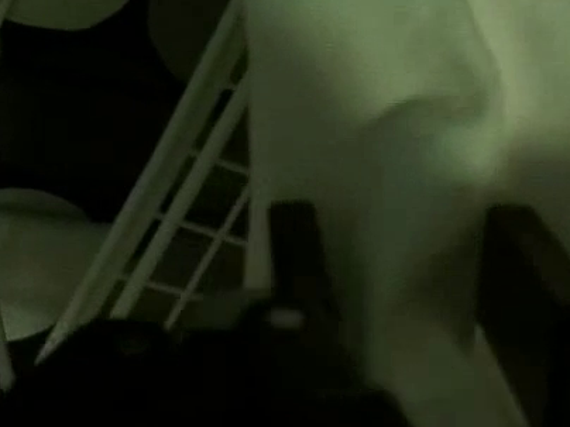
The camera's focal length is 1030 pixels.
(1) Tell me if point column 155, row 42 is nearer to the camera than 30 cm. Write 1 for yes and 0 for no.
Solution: 0
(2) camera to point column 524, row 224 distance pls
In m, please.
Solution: approx. 0.160 m
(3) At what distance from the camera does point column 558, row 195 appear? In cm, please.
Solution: approx. 16.8 cm
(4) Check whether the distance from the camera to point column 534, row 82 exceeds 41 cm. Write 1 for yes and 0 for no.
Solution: 0
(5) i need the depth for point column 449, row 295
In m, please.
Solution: approx. 0.170 m
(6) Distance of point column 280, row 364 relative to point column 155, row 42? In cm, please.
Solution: approx. 39.1 cm
